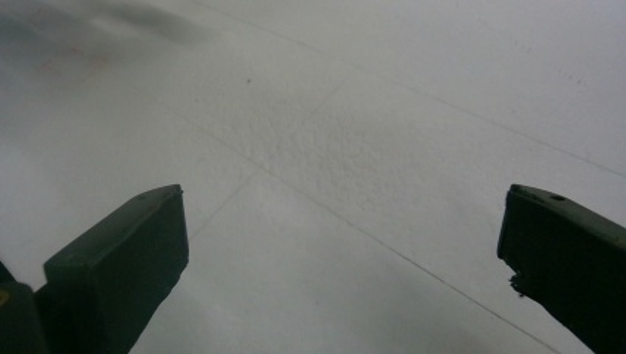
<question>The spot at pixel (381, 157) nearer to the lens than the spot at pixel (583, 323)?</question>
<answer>no</answer>
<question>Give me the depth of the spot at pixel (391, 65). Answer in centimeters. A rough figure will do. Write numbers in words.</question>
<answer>twenty centimetres</answer>
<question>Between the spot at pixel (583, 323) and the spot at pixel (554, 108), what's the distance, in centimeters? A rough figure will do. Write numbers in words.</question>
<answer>fifteen centimetres</answer>
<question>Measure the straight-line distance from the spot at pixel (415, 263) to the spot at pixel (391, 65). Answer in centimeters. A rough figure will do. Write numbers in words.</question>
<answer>thirteen centimetres</answer>
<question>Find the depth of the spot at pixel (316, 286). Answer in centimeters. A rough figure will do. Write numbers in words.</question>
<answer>fourteen centimetres</answer>
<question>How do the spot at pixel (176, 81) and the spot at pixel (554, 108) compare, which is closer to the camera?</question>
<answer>the spot at pixel (554, 108)</answer>
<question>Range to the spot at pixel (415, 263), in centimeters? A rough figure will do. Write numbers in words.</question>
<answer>fourteen centimetres</answer>
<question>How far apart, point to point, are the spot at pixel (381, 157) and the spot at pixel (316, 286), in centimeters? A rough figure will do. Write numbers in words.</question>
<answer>seven centimetres</answer>
